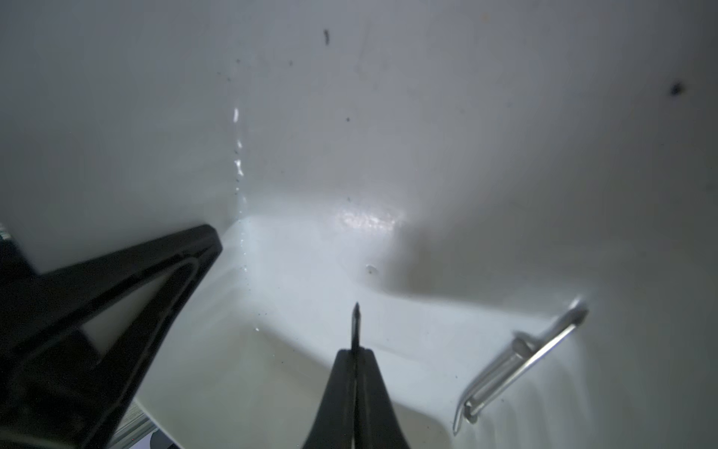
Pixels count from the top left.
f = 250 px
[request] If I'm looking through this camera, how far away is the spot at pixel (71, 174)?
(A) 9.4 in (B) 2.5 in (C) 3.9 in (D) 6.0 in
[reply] (B) 2.5 in
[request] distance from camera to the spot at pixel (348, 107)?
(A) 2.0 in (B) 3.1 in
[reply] (B) 3.1 in
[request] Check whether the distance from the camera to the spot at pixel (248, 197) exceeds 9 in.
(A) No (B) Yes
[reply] (A) No
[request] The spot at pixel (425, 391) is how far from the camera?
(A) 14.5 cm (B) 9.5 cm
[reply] (A) 14.5 cm
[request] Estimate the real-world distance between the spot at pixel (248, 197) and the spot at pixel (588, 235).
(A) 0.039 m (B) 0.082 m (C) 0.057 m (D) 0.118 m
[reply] (D) 0.118 m
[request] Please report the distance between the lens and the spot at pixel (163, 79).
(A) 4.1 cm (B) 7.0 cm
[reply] (B) 7.0 cm
